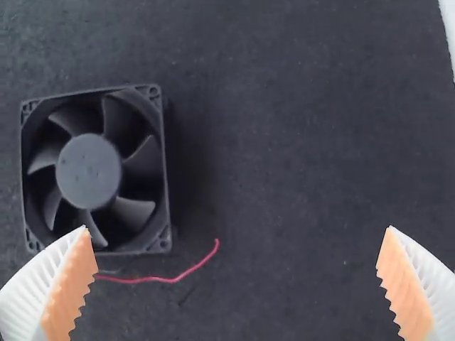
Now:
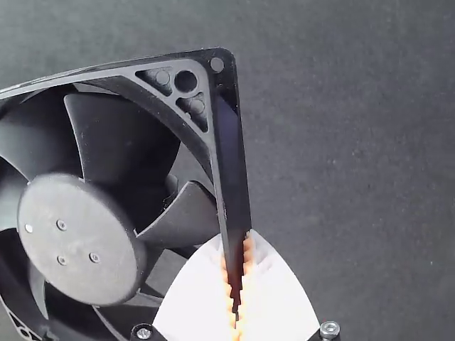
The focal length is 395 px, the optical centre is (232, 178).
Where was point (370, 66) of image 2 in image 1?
[261, 44]
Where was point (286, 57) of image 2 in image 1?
[171, 37]
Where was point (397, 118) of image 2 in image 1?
[291, 98]
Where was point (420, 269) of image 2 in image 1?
[330, 268]
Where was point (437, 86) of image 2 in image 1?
[339, 64]
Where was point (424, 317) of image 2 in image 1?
[341, 325]
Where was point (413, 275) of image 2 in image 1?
[322, 275]
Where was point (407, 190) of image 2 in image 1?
[306, 176]
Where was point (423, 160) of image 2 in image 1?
[324, 144]
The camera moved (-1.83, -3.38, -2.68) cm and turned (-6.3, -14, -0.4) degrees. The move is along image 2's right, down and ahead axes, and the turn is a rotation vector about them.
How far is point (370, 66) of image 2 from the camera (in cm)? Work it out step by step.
Same point in image 1: (261, 44)
Lens distortion: too large to triangulate
Estimated depth ≈ 24.2 cm
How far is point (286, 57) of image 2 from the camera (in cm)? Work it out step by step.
Same point in image 1: (171, 37)
Lens distortion: too large to triangulate
Estimated depth ≈ 25.2 cm
